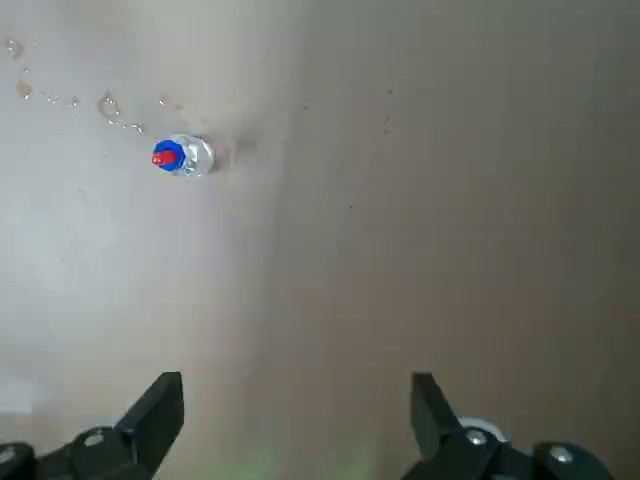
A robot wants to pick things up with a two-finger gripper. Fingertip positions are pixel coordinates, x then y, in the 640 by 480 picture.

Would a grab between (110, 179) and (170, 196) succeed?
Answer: No

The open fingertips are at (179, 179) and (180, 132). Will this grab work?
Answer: Yes

